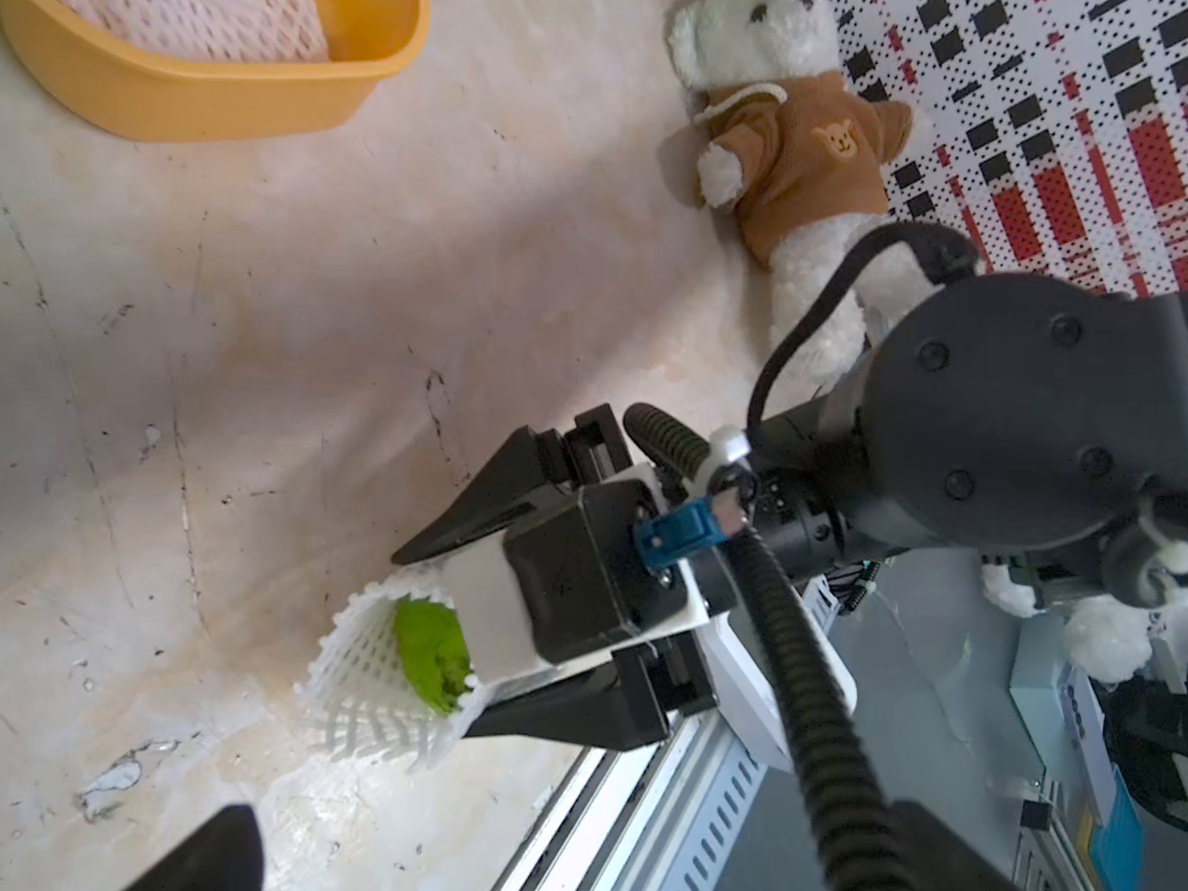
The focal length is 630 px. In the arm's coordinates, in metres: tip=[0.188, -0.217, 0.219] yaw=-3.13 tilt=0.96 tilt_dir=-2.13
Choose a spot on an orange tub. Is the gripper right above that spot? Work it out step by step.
Orange tub: at (155, 98)
Spot straight below the gripper: (568, 839)
Gap right in the picture: about -0.073 m
Gap up in the picture: about 0.213 m
Picture right, in the arm's axes = (cos(yaw), sin(yaw)) = (cos(-3.13), sin(-3.13)) = (-1.000, -0.012)
Picture up, in the arm's axes = (-sin(yaw), cos(yaw)) = (0.012, -1.000)
Move = gap right * picture right + gap up * picture up = -0.073 * (-1.000, -0.012) + 0.213 * (0.012, -1.000) = (0.076, -0.212) m
New position = tip + move = (0.188, -0.217) + (0.076, -0.212) = (0.264, -0.429) m
Distance to move = sqrt(0.076^2 + (-0.212)^2) = 0.225 m
Lined up (within 0.02 m)? 0.225 >= 0.02, so no
